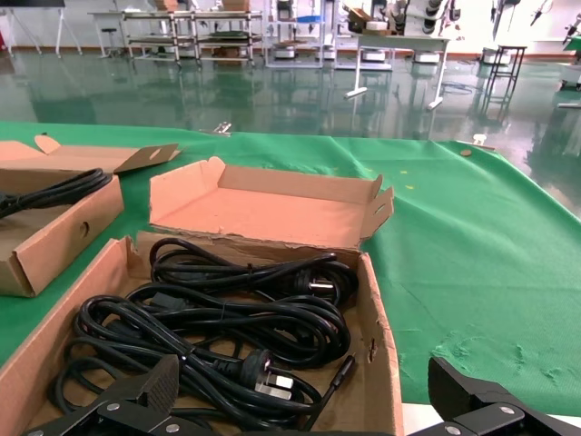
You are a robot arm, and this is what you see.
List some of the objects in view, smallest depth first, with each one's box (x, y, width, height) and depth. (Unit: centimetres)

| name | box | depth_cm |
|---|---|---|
| black power cable | [48, 295, 306, 136] | 26.5 |
| black power cable | [127, 283, 223, 86] | 28.3 |
| brown cardboard box | [0, 135, 177, 162] | 33.6 |
| black power cable | [150, 238, 209, 69] | 35.8 |
| black power cable | [0, 169, 112, 50] | 40.3 |
| brown cardboard box | [0, 158, 403, 278] | 45.0 |
| white folding table | [345, 35, 105, 75] | 295.9 |
| brown cardboard box | [348, 8, 25, 20] | 303.6 |
| black stool | [486, 45, 41, 48] | 414.3 |
| metal shelf cart | [264, 0, 61, 68] | 457.7 |
| metal shelf cart | [193, 11, 70, 55] | 469.8 |
| metal shelf cart | [331, 0, 64, 71] | 472.9 |
| metal shelf cart | [123, 11, 73, 57] | 500.3 |
| brown cardboard box | [212, 47, 34, 19] | 501.0 |
| white folding table | [88, 11, 37, 47] | 507.6 |
| black stool | [101, 28, 20, 29] | 530.5 |

